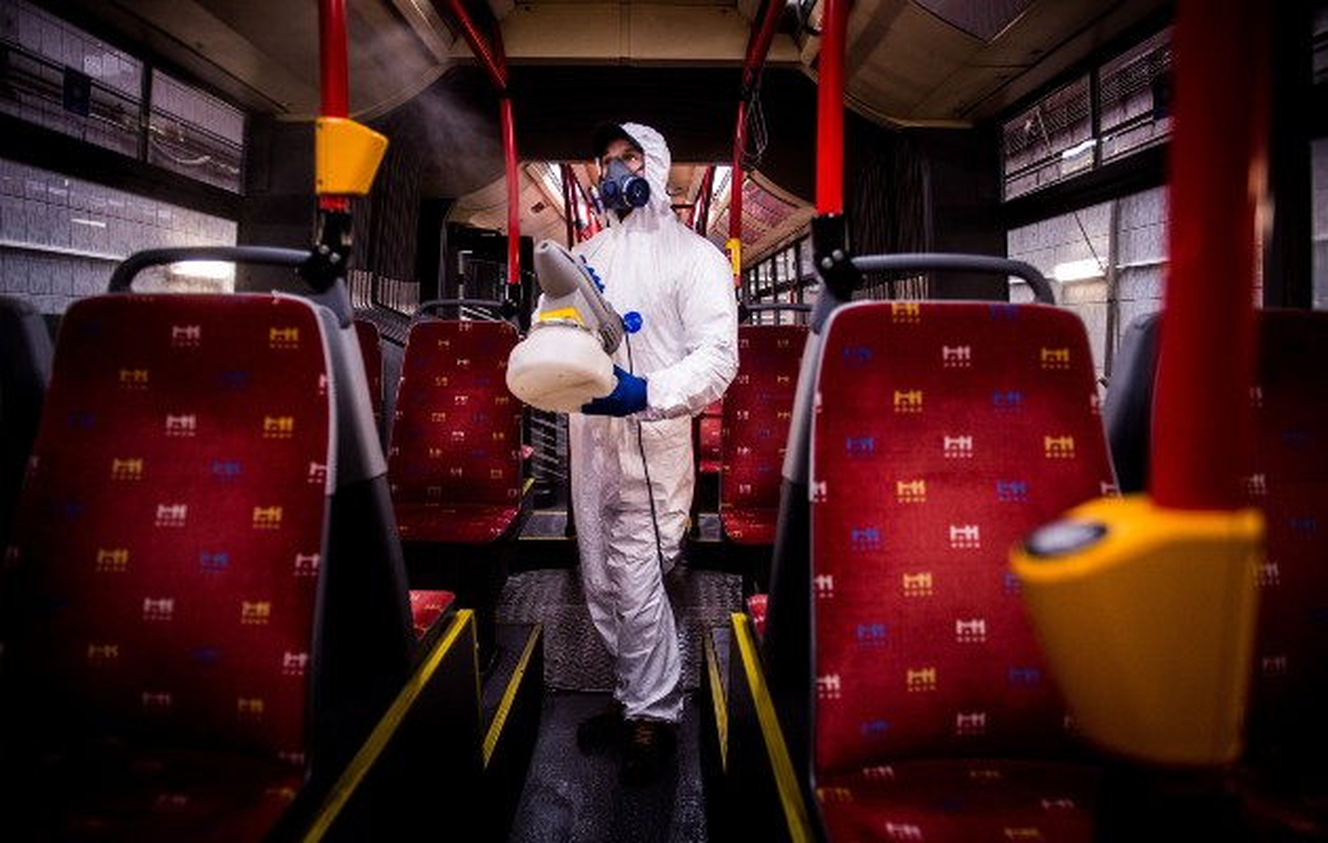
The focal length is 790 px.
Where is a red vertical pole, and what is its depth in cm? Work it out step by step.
Location: (511, 190)
Edges: (506, 95), (515, 285)
Size in the image = sqrt((515 - 506)^2 + (285 - 95)^2) = 190 px
Real size ≈ 58.9 cm
Distance = focal length * real size / size in the image = 790 * 58.9 / 190 = 244.9 cm
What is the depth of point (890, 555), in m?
1.061
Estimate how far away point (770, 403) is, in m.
2.290
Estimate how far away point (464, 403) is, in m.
2.284
